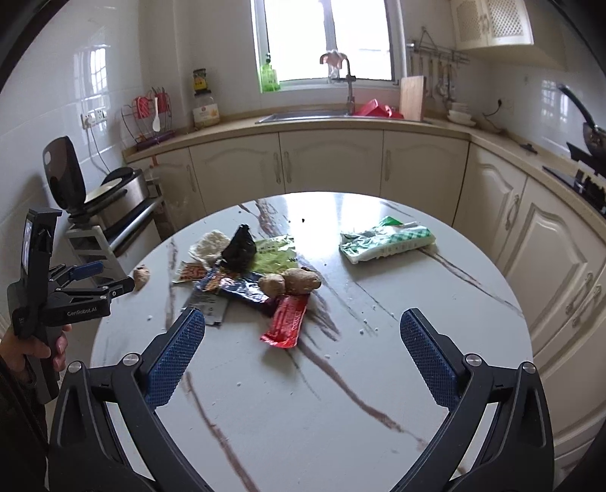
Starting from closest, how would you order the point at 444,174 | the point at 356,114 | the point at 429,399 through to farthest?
the point at 429,399 < the point at 444,174 < the point at 356,114

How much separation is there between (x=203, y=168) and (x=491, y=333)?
3.487ft

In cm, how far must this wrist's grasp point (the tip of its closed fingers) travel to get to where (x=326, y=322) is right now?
9.5

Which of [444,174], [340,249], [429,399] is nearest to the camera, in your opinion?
[429,399]

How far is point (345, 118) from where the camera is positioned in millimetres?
802

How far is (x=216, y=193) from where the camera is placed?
992 mm

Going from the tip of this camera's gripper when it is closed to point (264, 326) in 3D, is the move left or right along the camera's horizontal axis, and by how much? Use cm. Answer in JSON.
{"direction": "left", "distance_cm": 3.6}

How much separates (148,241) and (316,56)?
136.7 centimetres

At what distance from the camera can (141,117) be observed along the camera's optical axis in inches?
33.10

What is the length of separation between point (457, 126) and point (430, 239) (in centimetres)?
96.4

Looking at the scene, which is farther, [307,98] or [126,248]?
[307,98]

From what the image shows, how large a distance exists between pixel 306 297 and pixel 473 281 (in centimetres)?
20.9

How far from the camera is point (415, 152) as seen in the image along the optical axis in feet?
2.65

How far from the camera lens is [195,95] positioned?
1.08 m

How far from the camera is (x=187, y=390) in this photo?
157 mm

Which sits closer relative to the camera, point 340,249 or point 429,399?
point 429,399

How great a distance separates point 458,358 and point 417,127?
0.94 metres

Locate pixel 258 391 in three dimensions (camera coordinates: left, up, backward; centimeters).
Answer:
(3.4, -12.0, -15.9)

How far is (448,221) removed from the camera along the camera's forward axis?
97.1 cm

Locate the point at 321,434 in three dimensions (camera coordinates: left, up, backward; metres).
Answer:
(-0.015, -0.139, -0.128)

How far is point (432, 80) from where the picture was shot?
0.99 meters

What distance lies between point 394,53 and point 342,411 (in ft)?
5.39

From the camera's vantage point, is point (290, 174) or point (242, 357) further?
point (290, 174)

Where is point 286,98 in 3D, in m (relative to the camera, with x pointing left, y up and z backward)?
(0.086, 0.852, -1.175)

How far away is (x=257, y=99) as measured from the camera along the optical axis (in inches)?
46.60

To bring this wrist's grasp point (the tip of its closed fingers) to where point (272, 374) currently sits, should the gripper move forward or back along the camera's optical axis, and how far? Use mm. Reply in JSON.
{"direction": "forward", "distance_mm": 43}

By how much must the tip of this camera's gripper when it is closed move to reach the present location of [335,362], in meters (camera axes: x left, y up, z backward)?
(-0.028, -0.064, -0.049)
